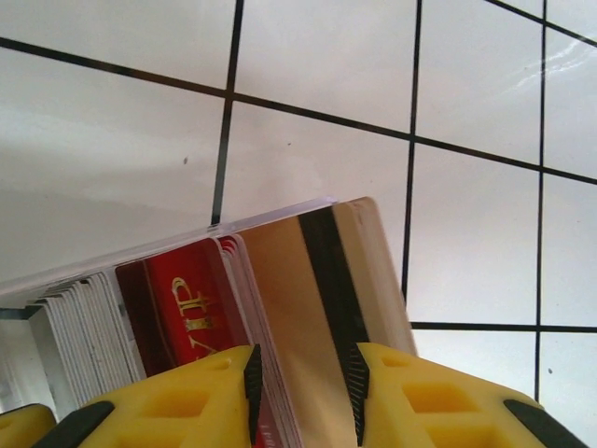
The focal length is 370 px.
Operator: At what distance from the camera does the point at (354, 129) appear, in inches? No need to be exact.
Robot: It's 7 in away.
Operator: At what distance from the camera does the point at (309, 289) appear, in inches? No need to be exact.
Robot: It's 4 in away.
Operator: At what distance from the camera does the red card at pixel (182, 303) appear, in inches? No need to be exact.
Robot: It's 4 in away.
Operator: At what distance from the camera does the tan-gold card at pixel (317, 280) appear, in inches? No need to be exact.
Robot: It's 4 in away.
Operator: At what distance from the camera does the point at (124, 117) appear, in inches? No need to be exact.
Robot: It's 6 in away.
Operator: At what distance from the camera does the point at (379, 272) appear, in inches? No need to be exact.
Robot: It's 4 in away.
